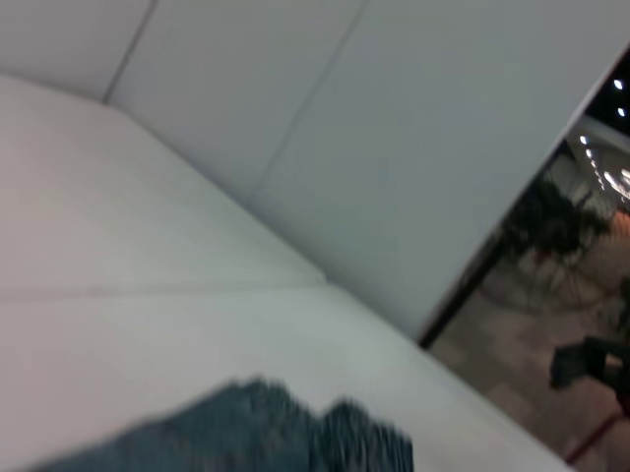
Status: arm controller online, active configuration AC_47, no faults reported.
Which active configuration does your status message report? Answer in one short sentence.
The active configuration is AC_47.
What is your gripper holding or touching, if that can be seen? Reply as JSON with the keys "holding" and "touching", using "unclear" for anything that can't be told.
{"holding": "unclear", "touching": "unclear"}
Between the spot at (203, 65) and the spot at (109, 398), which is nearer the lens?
The spot at (109, 398)
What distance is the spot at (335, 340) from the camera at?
73.5 cm
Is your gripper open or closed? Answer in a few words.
Can't tell from this view
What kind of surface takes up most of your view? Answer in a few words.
A plain white surface
